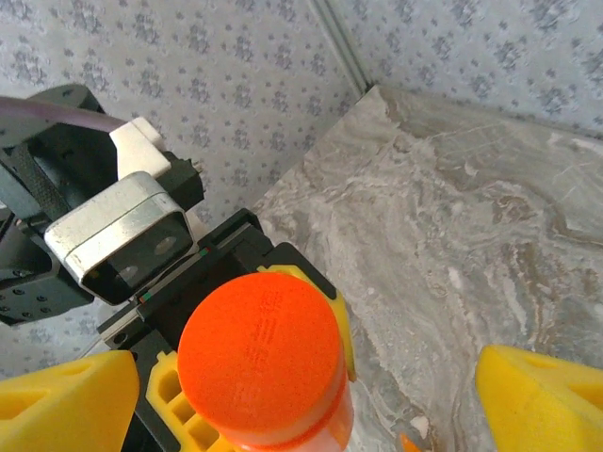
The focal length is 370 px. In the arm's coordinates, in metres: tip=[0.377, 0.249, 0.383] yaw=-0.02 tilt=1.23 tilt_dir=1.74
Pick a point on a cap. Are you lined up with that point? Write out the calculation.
Cap: at (259, 348)
Spot straight below the gripper: (326, 379)
Offset right in the image ≈ -0.018 m
Offset up in the image ≈ 0.010 m
Image right, in the arm's axes = (cos(yaw), sin(yaw)) = (cos(-0.02), sin(-0.02)) = (1.000, -0.020)
Image up, in the arm's axes = (-sin(yaw), cos(yaw)) = (0.020, 1.000)
Move = offset right × image right + offset up × image up = -0.018 × (1.000, -0.020) + 0.010 × (0.020, 1.000) = (-0.018, 0.010) m
New position = tip + move = (0.377, 0.249) + (-0.018, 0.010) = (0.359, 0.259) m
Distance to move = √((-0.018)² + 0.010²) = 0.021 m
Lined up (within 0.02 m)? 0.021 ≥ 0.02, so no
